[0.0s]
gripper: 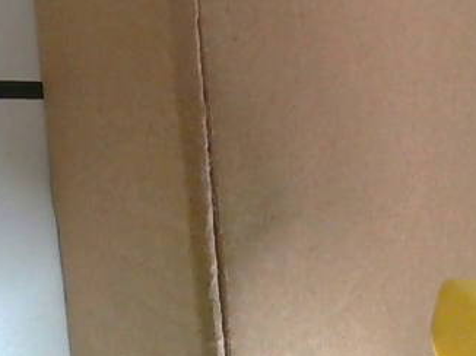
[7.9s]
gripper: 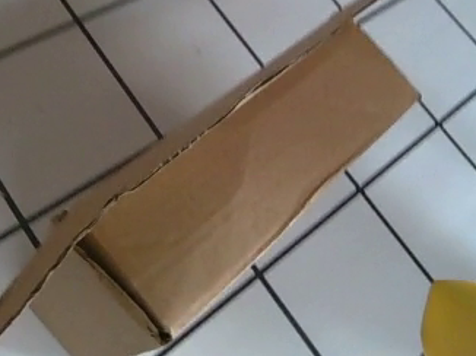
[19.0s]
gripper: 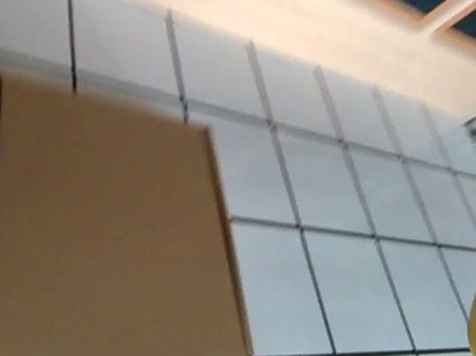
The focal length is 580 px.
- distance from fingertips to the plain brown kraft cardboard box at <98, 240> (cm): 21.3
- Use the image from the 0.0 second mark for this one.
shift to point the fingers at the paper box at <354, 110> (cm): 3.7 to the right; 1.4 up
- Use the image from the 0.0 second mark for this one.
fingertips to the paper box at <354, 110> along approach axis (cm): 4.3
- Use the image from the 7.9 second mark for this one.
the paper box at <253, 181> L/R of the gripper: right
